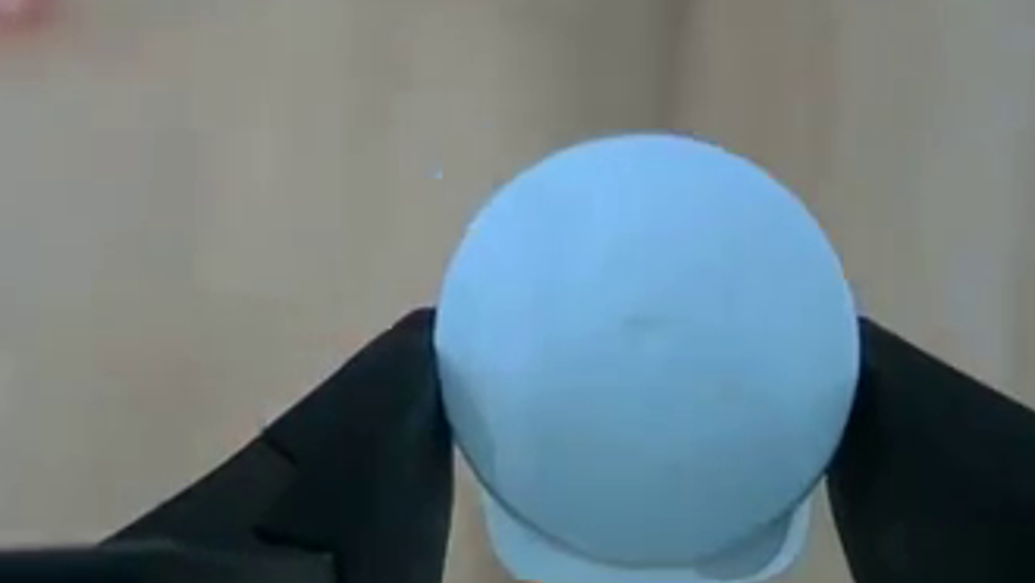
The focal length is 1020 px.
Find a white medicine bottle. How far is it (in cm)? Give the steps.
Pixel: (644, 349)
Edge pixels: (440, 366), (857, 366)
Size in the image = 857 - 440 = 417 px
Real size ~ 3.8 cm
Depth = focal length * real size / size in the image = 1020 * 3.8 / 417 = 9.3 cm
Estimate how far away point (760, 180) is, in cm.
9.5
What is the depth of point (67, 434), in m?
0.284
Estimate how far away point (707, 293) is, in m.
0.092
